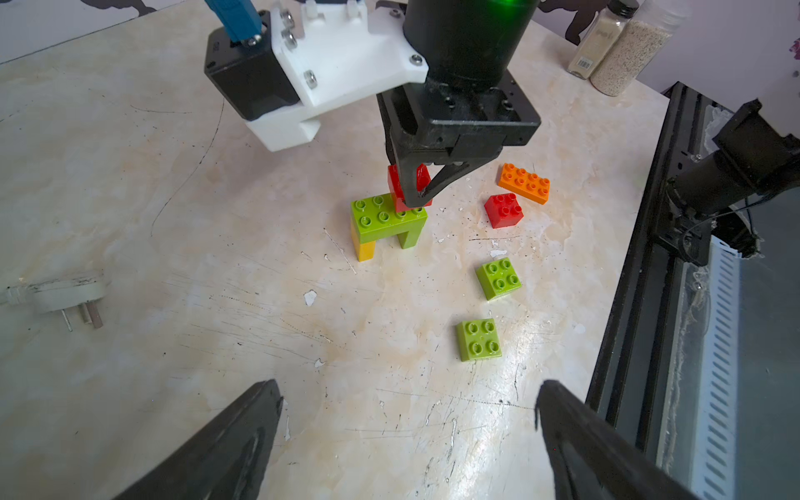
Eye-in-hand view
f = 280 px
dist the yellow leg seen at <365, 248> to the small green brick seen at <479, 341>?
[A] 235 millimetres
[B] 130 millimetres
[C] 425 millimetres
[D] 72 millimetres
Answer:
B
Teleop here, how wide is the small green brick seen at <479, 341> so I can set the jaws?
[A] 4 millimetres
[B] 17 millimetres
[C] 36 millimetres
[D] 8 millimetres
Answer:
C
Give me the depth of the yellow leg seen at <365, 248>.
[A] 51 millimetres
[B] 153 millimetres
[C] 265 millimetres
[D] 88 millimetres
Answer:
C
depth from camera for the small green brick seen at <479, 341>
[A] 250 millimetres
[B] 129 millimetres
Answer:
A
